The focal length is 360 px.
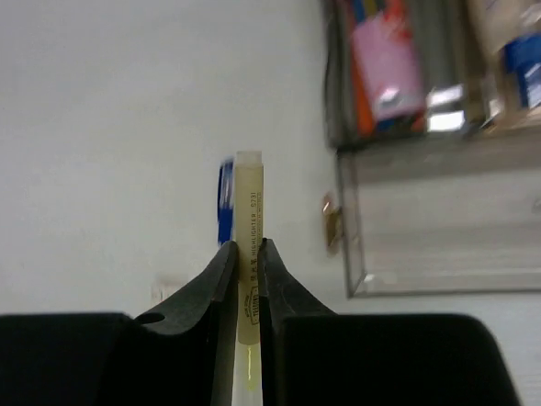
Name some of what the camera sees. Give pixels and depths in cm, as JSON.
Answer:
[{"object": "pale yellow highlighter", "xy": [249, 198], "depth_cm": 13.8}]

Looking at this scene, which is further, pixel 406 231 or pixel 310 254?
pixel 310 254

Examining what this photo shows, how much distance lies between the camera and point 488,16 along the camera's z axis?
0.194 meters

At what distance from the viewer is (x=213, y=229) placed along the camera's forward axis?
0.945ft

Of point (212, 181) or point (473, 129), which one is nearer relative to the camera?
point (473, 129)

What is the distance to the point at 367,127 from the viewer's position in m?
0.202

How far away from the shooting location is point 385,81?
202 millimetres

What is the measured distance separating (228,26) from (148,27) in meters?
0.078

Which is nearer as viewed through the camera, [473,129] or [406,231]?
[473,129]

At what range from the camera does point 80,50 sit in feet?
1.106

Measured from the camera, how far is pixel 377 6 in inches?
8.15

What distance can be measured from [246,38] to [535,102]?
0.648 feet

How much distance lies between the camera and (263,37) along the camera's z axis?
27.7cm

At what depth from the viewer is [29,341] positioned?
3.2 cm

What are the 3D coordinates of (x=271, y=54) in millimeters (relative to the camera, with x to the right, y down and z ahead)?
(1, -113, 275)

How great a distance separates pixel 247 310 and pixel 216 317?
58mm

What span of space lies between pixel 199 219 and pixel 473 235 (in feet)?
0.641

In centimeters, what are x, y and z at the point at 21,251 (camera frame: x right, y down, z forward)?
(-25.1, 4.9, 35.8)
